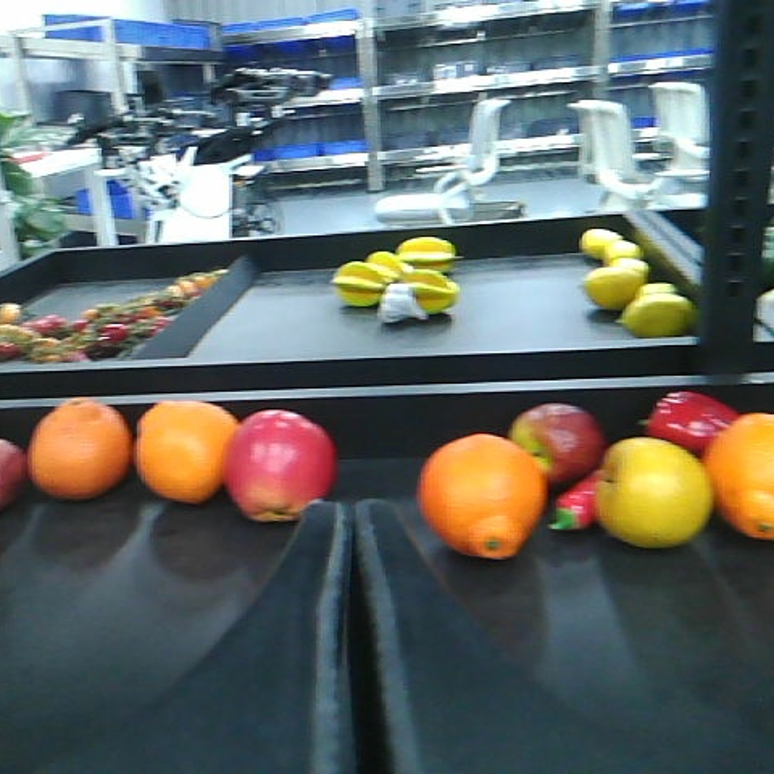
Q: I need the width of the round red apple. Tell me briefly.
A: The round red apple: about 0.092 m.
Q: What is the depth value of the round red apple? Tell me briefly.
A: Around 0.655 m.
